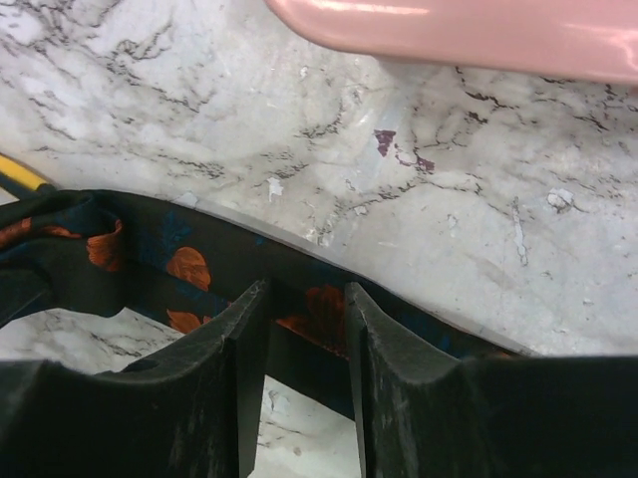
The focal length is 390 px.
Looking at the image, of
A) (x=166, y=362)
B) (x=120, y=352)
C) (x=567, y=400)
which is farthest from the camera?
(x=120, y=352)

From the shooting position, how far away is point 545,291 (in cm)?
13.5

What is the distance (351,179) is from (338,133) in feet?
0.057

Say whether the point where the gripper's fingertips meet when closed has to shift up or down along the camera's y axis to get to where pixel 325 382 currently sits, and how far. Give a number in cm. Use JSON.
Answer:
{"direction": "down", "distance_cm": 3.9}

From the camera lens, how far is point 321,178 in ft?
0.487

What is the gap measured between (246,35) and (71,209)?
0.091 m

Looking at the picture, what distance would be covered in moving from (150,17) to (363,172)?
0.349 feet

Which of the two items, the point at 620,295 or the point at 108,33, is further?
the point at 108,33

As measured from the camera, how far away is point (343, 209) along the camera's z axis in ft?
0.487

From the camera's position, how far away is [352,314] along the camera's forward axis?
122mm

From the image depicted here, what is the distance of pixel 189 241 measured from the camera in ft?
0.526

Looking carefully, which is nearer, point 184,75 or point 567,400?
point 567,400

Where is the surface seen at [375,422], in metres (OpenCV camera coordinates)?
(0.010, 0.034, 0.074)

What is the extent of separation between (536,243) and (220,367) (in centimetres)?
11.1

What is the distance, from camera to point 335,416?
0.547 feet

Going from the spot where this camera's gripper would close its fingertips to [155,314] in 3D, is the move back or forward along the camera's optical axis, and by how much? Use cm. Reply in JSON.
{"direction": "forward", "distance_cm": 2.4}

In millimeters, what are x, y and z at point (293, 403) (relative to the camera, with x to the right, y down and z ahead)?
(-13, 71, 171)

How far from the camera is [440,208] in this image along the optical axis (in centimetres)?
13.9

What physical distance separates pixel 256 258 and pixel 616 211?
126 mm

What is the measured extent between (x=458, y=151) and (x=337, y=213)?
48 millimetres

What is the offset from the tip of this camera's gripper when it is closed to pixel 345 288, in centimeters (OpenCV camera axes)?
(1.4, -0.2, -0.5)

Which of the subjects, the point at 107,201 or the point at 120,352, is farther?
the point at 120,352

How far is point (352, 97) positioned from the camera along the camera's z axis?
0.140 m

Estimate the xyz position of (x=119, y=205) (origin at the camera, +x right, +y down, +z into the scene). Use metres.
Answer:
(-0.085, -0.015, 0.163)

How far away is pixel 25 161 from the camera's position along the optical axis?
18.5cm

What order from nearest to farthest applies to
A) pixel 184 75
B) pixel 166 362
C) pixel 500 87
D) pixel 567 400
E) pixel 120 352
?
pixel 567 400 < pixel 166 362 < pixel 500 87 < pixel 184 75 < pixel 120 352

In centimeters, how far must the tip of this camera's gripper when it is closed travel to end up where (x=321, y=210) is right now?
3.2
